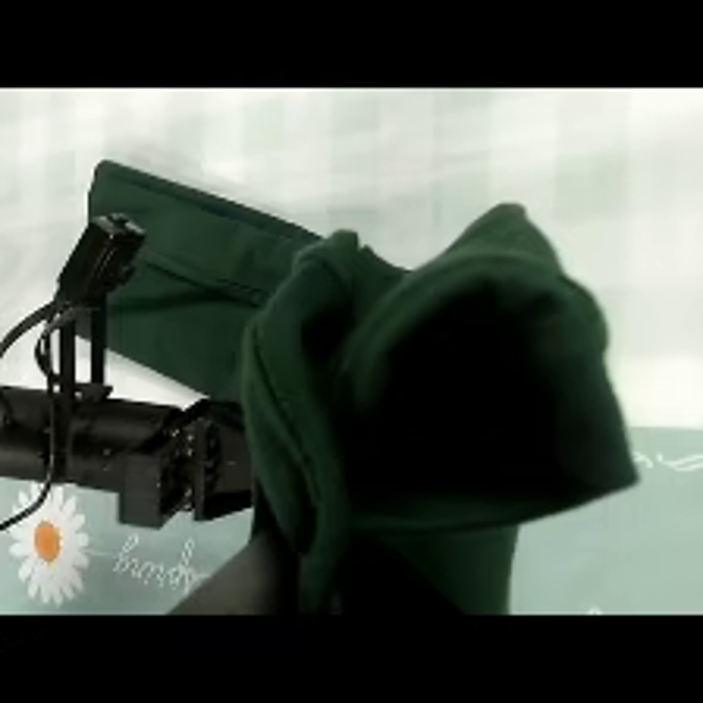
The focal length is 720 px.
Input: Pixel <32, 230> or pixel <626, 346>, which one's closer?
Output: Pixel <626, 346>
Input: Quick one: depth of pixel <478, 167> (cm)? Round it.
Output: 46 cm
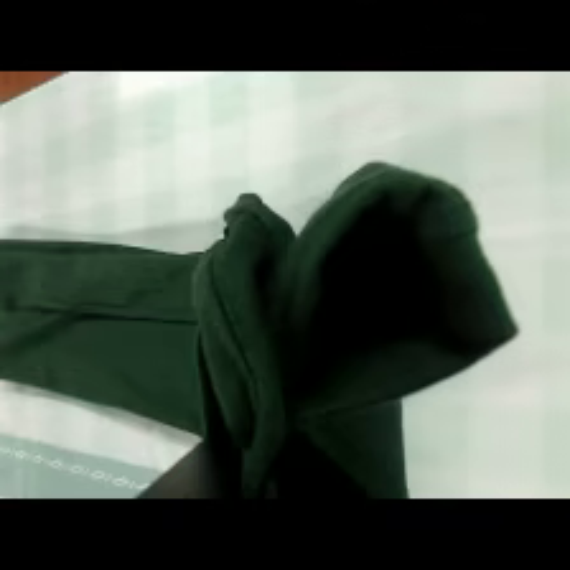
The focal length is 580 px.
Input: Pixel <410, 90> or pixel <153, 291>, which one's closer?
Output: Pixel <410, 90>
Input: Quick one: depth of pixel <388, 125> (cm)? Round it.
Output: 36 cm
